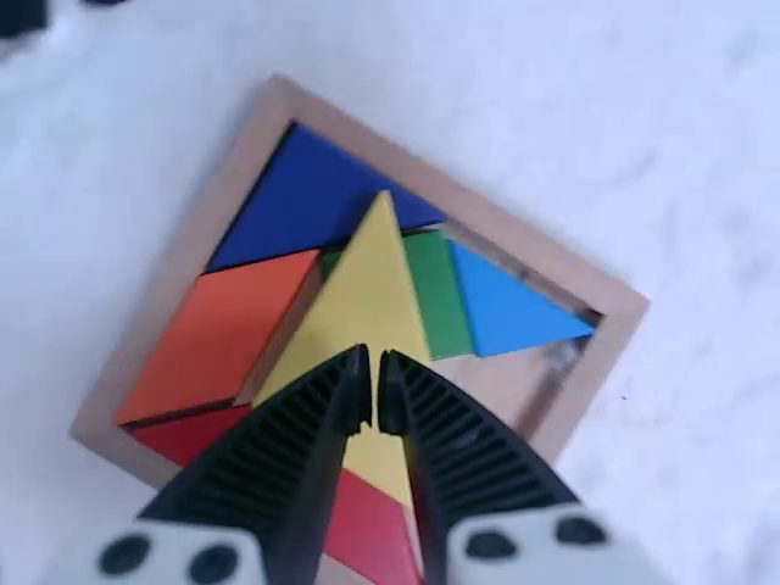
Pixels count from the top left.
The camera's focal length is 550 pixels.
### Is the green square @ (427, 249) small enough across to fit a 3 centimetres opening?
Yes

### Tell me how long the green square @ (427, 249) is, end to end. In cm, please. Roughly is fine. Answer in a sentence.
Judging from the image, the green square @ (427, 249) is about 4 centimetres long.

